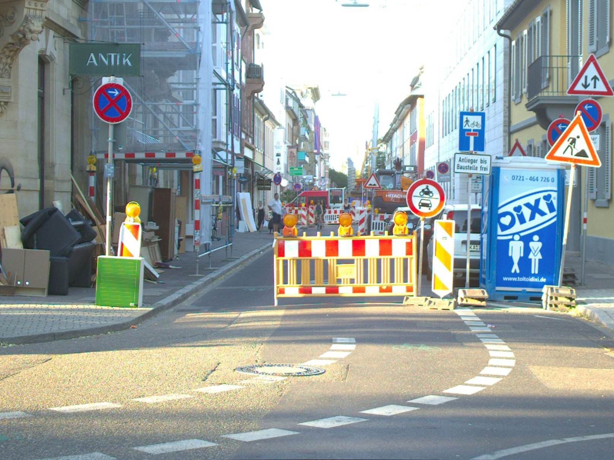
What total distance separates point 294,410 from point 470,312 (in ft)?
32.4

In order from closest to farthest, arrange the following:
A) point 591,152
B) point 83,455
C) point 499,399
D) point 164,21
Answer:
point 83,455 → point 499,399 → point 591,152 → point 164,21

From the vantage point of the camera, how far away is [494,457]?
797cm

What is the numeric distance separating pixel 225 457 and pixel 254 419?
145 cm

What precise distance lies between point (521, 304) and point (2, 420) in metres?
12.9

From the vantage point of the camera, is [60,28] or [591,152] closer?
[591,152]

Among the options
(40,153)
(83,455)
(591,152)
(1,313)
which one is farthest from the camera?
(40,153)

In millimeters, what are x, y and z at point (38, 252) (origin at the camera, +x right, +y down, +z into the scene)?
(-4135, 351, 20325)

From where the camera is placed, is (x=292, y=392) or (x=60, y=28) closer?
(x=292, y=392)

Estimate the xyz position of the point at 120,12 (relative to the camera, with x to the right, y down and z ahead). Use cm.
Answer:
(-370, -429, 2607)

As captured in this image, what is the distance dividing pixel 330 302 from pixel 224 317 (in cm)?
260

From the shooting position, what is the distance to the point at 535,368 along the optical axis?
12737 millimetres

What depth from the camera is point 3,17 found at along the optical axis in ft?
65.8

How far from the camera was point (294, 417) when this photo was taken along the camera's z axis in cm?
939

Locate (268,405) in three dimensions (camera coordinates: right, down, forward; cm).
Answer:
(-29, 132, 992)

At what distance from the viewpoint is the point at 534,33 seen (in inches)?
1740

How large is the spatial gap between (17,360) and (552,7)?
3027 centimetres

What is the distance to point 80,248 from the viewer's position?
20658mm

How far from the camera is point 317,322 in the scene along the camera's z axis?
1735 cm

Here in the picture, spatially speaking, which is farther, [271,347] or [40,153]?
[40,153]

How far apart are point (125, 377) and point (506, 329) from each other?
271 inches

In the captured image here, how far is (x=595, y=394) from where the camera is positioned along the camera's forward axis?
36.6ft

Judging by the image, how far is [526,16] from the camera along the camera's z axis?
4358cm
